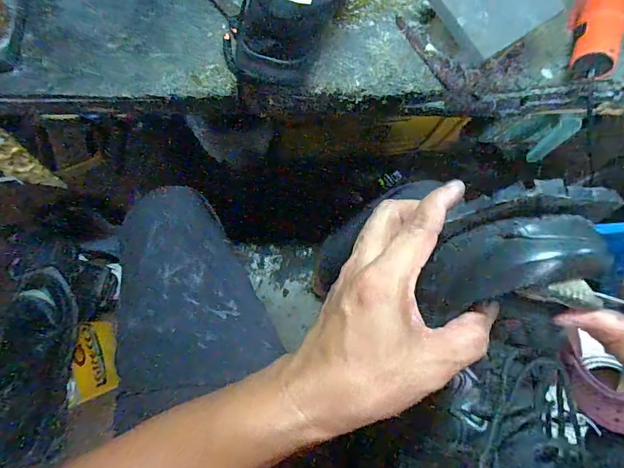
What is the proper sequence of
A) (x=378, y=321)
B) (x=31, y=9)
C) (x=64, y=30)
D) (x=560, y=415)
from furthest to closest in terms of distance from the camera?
(x=64, y=30) → (x=31, y=9) → (x=560, y=415) → (x=378, y=321)

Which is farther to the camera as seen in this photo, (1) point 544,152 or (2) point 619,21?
(1) point 544,152

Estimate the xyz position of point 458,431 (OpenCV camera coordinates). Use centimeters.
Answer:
(8.7, 11.8, 25.2)

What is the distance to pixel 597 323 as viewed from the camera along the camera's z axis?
0.23 metres

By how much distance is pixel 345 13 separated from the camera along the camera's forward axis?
0.45 meters

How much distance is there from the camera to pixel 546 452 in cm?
24.1

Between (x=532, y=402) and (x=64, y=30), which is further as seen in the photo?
(x=64, y=30)

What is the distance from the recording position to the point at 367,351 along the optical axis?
0.22 metres

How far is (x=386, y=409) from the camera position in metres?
0.23

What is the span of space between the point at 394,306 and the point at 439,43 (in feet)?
1.15

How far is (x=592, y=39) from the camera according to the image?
431 mm

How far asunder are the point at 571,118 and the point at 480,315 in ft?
1.31

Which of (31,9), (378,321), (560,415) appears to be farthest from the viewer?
(31,9)

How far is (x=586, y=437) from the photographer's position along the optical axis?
23.9 cm

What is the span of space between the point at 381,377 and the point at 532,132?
0.43 m

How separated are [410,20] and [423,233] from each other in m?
0.34

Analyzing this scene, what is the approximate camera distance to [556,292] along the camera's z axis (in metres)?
0.22

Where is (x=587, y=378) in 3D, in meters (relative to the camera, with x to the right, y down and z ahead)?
(0.156, 0.081, 0.244)

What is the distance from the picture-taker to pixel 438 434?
252 millimetres

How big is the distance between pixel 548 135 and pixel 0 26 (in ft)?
2.22

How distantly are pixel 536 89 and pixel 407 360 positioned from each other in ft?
1.34

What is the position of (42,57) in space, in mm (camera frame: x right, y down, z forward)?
(-347, -227, 443)

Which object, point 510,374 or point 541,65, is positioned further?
point 541,65
